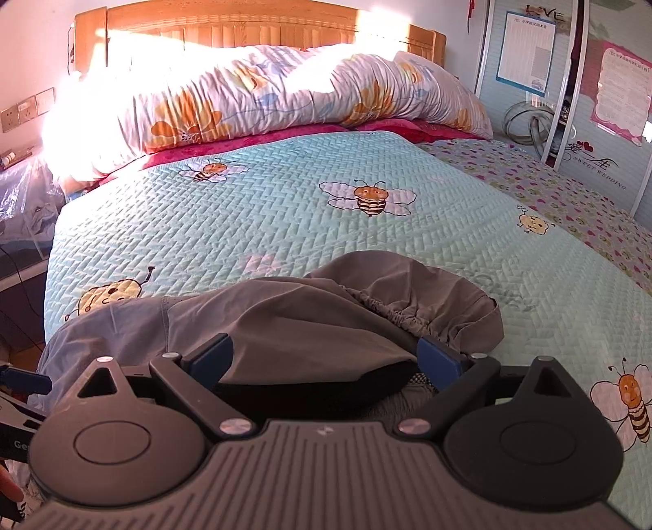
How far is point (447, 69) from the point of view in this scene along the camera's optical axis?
1.58m

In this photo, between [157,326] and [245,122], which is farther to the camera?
[245,122]

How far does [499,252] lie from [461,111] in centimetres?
85.0

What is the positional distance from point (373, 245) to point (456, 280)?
0.479 feet

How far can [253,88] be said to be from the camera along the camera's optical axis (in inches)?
23.22

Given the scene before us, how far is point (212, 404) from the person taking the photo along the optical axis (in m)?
0.06

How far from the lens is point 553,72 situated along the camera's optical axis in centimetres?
128.0

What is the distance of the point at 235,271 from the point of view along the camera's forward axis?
36.2cm

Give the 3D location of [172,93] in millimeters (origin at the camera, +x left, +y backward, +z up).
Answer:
(320, -489, 356)

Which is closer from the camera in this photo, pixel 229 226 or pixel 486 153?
pixel 229 226

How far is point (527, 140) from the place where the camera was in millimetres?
1686

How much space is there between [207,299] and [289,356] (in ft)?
0.35

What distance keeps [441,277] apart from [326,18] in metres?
1.15

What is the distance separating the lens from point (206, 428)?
2.22 inches

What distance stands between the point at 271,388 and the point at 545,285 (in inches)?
16.80

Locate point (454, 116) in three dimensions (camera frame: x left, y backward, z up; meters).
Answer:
(-0.482, -0.995, 0.581)

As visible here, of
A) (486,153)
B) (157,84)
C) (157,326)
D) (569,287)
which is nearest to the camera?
(157,326)

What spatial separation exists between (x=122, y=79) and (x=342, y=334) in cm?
67.3

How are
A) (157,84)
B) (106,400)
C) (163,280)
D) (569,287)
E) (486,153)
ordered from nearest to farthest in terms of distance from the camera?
(106,400) → (163,280) → (569,287) → (157,84) → (486,153)

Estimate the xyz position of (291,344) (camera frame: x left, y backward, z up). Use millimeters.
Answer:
(23, -184, -47)

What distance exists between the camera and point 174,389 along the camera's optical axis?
6.9cm

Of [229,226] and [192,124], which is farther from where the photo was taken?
[192,124]

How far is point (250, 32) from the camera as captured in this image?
0.79 meters
